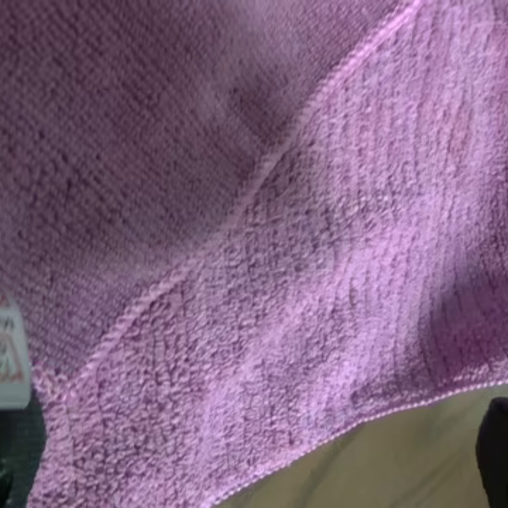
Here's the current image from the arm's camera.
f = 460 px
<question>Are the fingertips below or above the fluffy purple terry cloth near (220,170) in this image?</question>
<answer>Below.</answer>
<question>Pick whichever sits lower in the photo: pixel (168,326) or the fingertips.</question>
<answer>The fingertips.</answer>
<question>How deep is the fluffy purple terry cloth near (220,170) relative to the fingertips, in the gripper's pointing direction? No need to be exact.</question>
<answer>About 0.05 metres.</answer>
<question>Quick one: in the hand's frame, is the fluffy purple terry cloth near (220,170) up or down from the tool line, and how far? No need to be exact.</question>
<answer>0.04 metres up.</answer>
